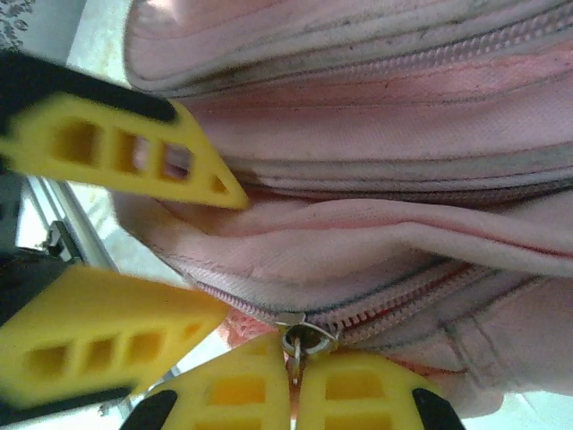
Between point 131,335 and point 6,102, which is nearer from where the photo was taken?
point 6,102

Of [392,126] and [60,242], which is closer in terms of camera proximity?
[392,126]

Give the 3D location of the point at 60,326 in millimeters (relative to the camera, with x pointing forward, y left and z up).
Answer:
(90, 59, -28)

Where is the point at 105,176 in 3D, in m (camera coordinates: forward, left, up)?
(0.085, 0.044, 0.010)

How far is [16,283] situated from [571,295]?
0.474ft

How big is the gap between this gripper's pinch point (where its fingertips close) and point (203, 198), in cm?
4.8

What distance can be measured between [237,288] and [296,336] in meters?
0.019

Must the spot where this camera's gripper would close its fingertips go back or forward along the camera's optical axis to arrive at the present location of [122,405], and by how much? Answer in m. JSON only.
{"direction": "forward", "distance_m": 0.218}

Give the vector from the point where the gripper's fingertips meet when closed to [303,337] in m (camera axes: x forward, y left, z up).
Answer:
(-0.008, -0.003, 0.007)

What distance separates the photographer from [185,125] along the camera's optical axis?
94mm

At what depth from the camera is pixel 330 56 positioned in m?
0.090

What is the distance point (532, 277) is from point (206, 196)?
8.2 cm

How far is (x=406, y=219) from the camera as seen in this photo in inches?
3.02

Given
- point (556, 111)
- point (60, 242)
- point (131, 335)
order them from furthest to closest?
1. point (60, 242)
2. point (131, 335)
3. point (556, 111)

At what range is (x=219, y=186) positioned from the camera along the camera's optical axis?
10.6 cm

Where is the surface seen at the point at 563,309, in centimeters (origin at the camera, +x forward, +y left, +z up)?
(7.2, -5.7, -1.9)

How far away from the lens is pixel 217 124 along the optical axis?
0.393 feet

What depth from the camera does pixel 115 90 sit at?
0.272 ft

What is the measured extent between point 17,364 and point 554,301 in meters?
0.122

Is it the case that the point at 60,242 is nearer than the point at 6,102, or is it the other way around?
the point at 6,102

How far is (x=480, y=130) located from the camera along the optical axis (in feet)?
0.250

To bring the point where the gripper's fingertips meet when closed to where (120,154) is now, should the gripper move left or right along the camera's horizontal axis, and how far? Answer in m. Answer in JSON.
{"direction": "left", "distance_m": 0.042}

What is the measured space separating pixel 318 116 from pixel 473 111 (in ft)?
0.132

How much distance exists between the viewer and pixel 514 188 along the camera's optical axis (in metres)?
0.076

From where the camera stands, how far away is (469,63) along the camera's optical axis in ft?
0.253

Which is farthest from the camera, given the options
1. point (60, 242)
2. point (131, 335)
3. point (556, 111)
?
point (60, 242)
